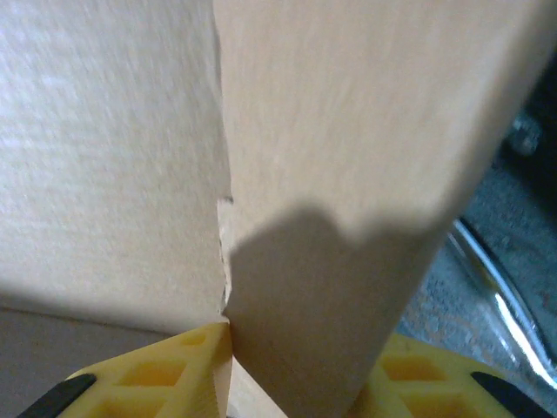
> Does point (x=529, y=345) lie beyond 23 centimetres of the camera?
No.
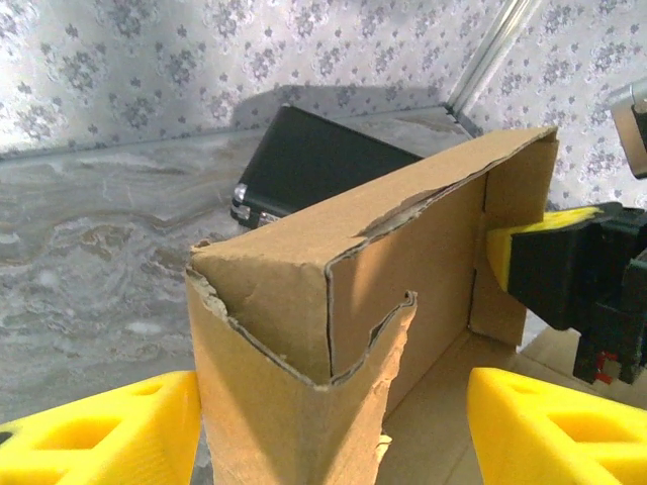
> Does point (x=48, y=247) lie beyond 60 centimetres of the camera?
No.
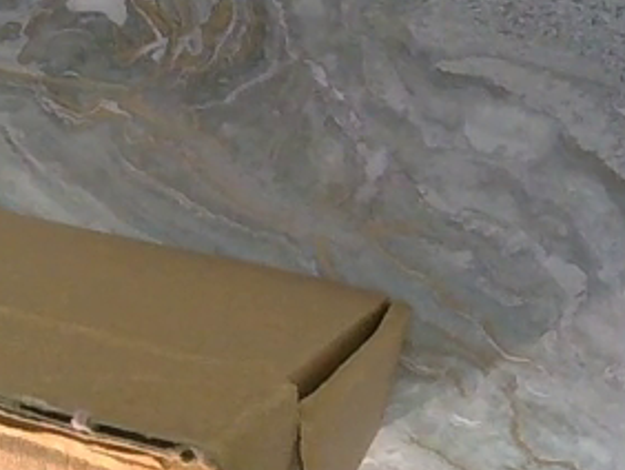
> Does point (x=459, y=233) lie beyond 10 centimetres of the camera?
Yes.
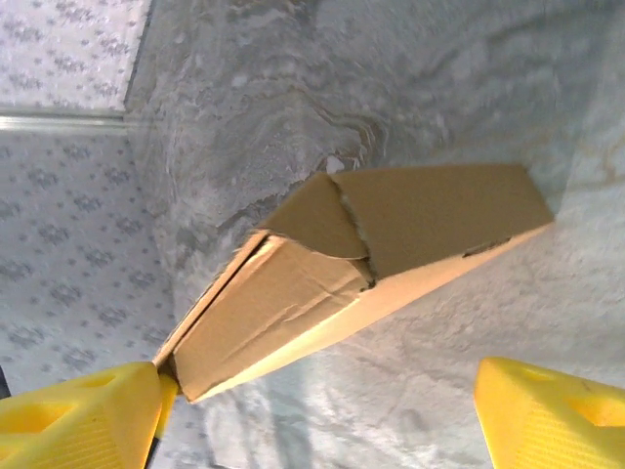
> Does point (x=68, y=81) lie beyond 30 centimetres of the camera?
Yes.
